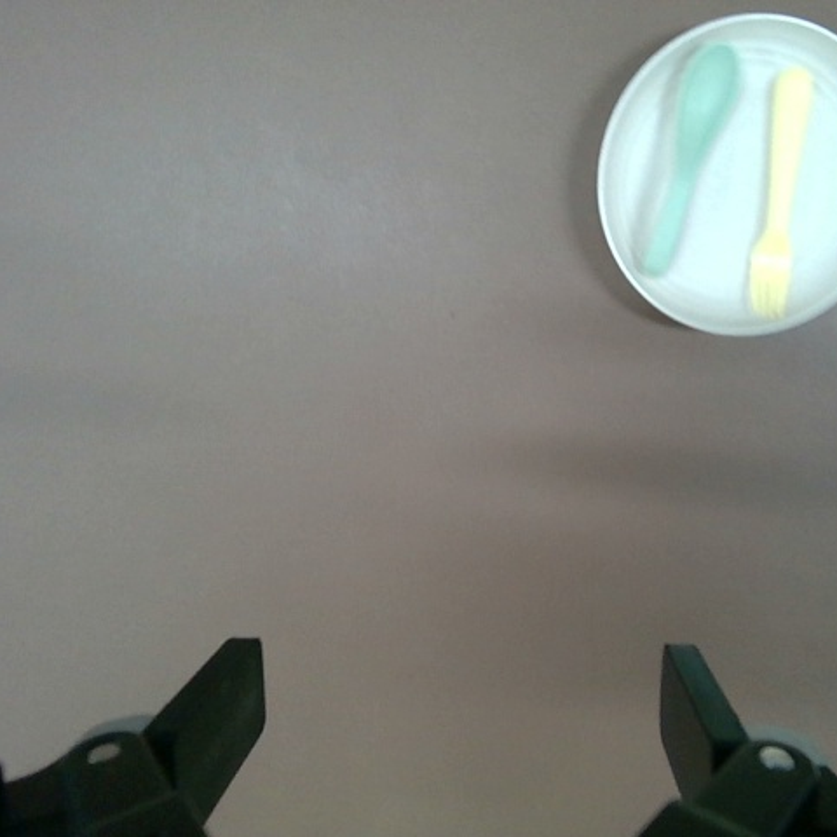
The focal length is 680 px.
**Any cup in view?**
No.

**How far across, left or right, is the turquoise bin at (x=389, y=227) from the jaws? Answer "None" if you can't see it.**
None

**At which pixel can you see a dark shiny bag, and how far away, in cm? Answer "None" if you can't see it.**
None

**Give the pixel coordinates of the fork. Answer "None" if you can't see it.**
(x=782, y=183)

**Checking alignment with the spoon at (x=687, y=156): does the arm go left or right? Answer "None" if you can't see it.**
Right.

